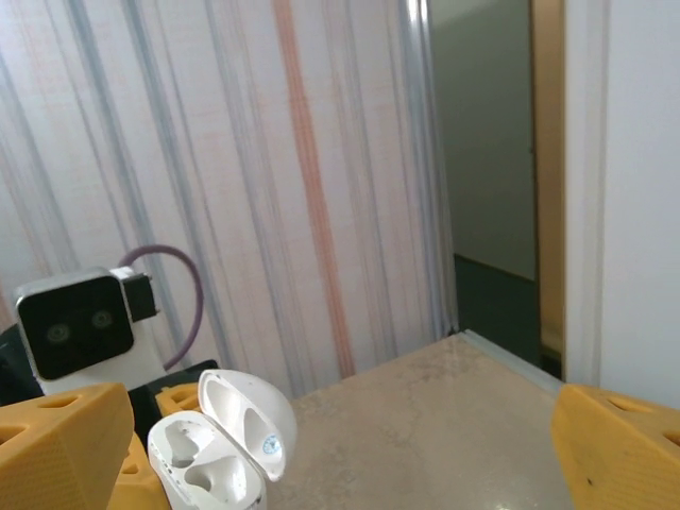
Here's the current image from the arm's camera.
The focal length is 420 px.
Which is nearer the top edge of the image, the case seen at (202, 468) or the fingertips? The fingertips are closer to the top edge than the case seen at (202, 468).
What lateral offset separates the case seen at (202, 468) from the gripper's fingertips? Roughly 0.042 meters to the left.
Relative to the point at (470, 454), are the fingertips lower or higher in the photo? The fingertips are higher in the photo.
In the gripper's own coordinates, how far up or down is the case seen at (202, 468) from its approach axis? It's 0.043 meters down in the gripper's frame.
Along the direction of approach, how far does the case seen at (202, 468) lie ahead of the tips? The case seen at (202, 468): 0.015 meters.
